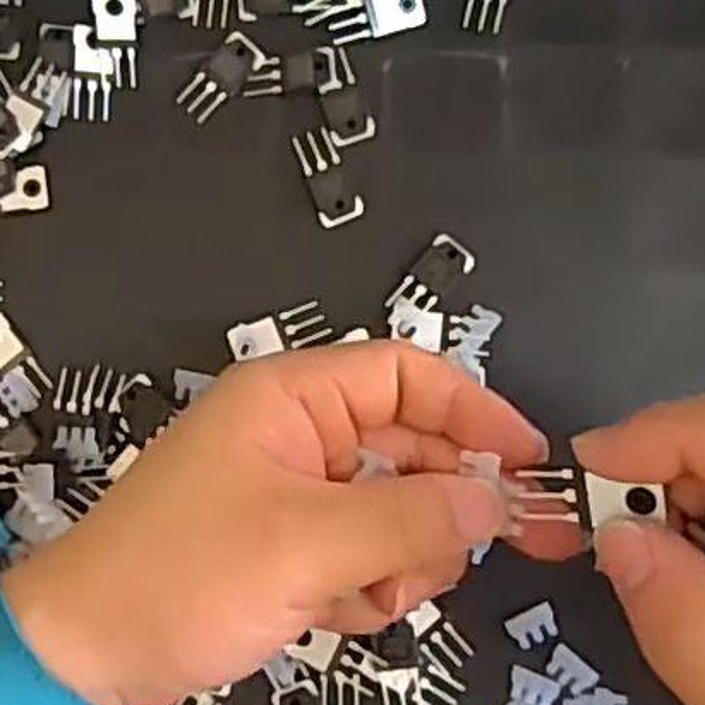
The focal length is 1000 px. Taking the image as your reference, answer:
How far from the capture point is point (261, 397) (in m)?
0.258

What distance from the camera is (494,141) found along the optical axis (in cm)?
36.1

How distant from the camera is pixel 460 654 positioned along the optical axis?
0.351 m

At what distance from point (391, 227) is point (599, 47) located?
0.320ft

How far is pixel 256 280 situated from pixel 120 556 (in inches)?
5.53

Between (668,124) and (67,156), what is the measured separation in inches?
8.41

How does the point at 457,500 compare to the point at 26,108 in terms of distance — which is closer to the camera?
the point at 457,500

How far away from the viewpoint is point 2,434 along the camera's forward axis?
0.343 meters

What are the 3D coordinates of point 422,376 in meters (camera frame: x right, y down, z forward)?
(0.018, 0.006, 0.270)

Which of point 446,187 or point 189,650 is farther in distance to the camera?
point 446,187

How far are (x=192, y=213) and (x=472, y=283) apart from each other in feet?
0.339

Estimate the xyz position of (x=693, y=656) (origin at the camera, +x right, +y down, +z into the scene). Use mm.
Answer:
(72, 65, 229)

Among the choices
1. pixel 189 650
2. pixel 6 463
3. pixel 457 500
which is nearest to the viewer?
pixel 189 650

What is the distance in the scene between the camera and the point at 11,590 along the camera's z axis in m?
0.243

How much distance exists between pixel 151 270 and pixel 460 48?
5.42 inches

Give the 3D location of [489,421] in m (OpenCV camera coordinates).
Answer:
(0.035, 0.018, 0.270)

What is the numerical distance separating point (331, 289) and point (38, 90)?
0.130 m

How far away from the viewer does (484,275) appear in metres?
0.357

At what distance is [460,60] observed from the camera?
362 millimetres

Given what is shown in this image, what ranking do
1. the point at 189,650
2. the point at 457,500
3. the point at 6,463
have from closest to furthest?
the point at 189,650
the point at 457,500
the point at 6,463

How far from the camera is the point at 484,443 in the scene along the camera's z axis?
0.884ft

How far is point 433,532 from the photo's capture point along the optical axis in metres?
0.260
